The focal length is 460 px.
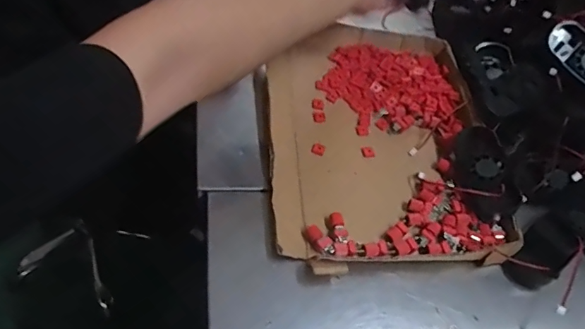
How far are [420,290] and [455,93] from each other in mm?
280

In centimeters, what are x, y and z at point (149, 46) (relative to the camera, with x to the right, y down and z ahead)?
(-11.0, -9.0, 35.2)

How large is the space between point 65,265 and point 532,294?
1.120 meters

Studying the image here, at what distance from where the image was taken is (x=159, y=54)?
356 mm

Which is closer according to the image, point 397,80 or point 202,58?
point 202,58

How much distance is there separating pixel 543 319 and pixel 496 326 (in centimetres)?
5.1

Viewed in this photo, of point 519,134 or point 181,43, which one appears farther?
point 519,134

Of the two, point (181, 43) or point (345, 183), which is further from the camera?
point (345, 183)

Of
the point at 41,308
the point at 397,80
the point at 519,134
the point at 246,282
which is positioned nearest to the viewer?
the point at 246,282

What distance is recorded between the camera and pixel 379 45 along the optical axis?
2.120ft

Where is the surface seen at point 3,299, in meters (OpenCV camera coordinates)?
(-0.745, 0.348, 1.127)

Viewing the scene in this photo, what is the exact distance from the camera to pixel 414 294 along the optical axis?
454 millimetres

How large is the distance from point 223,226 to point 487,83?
14.57 inches

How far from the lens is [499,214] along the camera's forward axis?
1.625ft

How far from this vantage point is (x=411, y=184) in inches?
20.77

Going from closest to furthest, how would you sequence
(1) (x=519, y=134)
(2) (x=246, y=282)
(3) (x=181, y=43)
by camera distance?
(3) (x=181, y=43) < (2) (x=246, y=282) < (1) (x=519, y=134)

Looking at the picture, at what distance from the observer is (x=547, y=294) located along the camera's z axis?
477 millimetres

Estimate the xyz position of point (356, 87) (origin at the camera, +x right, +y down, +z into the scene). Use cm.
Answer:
(8.2, -9.9, 60.1)

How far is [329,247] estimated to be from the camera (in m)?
0.450

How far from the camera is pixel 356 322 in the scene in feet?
1.414

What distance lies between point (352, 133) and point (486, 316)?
0.809 feet

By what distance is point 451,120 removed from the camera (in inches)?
22.81

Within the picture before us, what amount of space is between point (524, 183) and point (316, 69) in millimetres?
281
